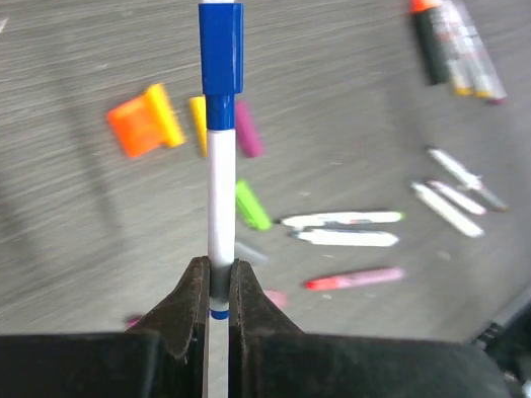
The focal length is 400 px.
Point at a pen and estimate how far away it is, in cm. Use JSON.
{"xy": [423, 191], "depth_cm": 38.0}
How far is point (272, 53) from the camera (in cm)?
31.5
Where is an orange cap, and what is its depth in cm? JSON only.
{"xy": [133, 123], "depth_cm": 24.7}
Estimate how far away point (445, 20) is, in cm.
41.2
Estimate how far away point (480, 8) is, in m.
0.454
